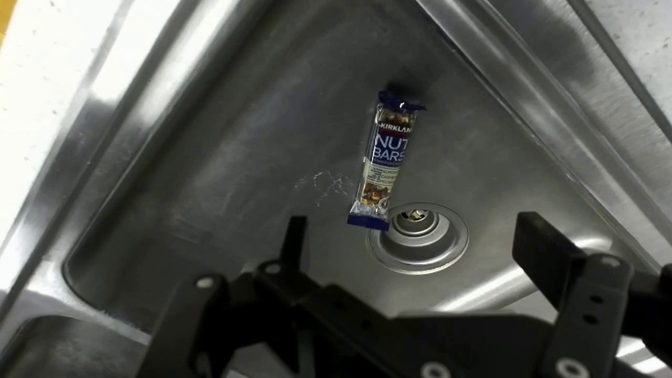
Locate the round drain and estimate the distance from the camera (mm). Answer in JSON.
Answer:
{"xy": [455, 247], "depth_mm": 453}

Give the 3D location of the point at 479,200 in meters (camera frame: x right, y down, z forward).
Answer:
(0.147, 0.017, 0.404)

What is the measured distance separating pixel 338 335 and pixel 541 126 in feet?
0.586

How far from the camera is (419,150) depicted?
0.370m

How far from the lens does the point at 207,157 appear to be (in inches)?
15.03

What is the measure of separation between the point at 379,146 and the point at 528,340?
271 millimetres

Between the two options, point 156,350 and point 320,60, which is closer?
point 156,350

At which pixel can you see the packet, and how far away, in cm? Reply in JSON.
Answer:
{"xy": [386, 157], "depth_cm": 35.3}

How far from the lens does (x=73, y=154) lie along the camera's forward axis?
0.753 ft

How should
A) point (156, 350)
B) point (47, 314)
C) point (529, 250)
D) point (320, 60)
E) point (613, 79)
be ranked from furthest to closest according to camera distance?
point (47, 314) → point (320, 60) → point (613, 79) → point (529, 250) → point (156, 350)

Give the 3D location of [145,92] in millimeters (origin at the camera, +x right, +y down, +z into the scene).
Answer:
(-105, -50, 208)

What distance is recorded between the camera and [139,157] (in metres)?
0.246

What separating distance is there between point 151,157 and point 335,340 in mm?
310

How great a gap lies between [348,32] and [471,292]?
355mm

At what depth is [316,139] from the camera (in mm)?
367

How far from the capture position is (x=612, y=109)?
196 millimetres

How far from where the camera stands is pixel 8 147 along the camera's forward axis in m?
0.232

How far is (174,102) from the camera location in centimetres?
21.7

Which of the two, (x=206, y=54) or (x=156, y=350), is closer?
(x=156, y=350)
